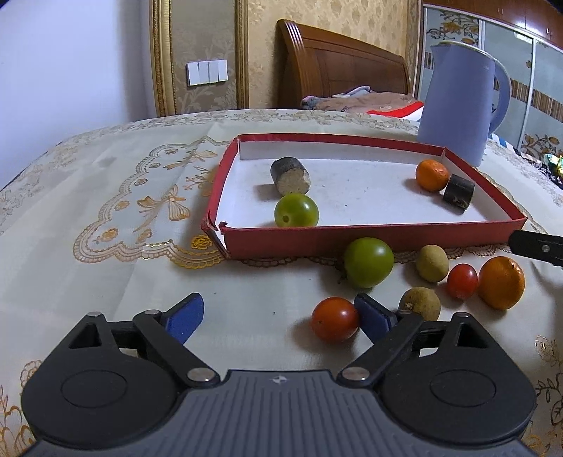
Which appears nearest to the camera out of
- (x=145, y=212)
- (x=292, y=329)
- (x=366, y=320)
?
(x=366, y=320)

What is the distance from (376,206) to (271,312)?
6.20 inches

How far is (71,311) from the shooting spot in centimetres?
13.9

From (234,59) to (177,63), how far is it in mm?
250

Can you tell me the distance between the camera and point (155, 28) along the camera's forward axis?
57.1 centimetres

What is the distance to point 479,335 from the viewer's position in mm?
68

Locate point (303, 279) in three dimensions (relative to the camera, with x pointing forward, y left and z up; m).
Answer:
(0.176, -0.017, -0.031)

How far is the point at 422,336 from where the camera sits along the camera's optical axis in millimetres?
85

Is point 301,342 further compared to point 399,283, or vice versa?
point 399,283

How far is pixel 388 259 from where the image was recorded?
0.160 meters

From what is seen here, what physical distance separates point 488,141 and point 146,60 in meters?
1.130

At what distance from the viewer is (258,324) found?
14.7 centimetres

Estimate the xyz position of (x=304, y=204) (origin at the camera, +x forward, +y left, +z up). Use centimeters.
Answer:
(19.3, -1.9, 2.2)

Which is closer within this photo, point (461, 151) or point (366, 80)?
point (461, 151)

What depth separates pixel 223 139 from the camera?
398 mm

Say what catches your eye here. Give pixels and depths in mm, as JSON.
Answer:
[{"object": "larger green tomato", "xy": [368, 262], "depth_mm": 157}, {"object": "red tray", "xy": [369, 230], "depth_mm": 171}, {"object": "red tomato", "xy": [334, 319], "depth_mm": 130}, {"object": "orange", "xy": [501, 282], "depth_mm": 138}]

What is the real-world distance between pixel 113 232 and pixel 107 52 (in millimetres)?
796

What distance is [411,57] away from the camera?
6.944 ft
